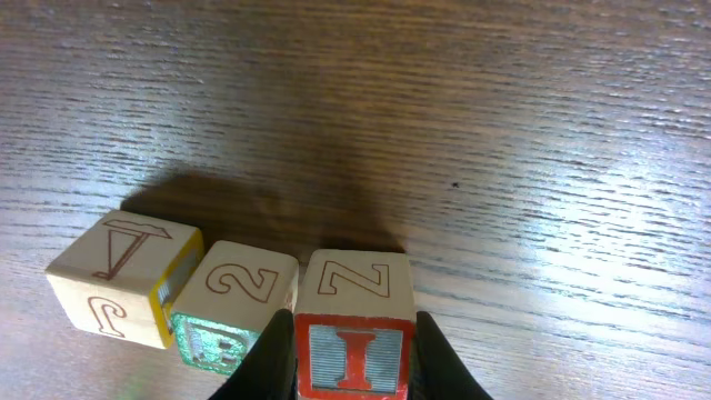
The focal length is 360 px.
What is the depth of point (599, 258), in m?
0.103
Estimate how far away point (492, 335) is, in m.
0.131
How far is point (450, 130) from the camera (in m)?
0.089
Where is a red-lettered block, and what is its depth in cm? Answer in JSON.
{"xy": [357, 300], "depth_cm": 8.9}
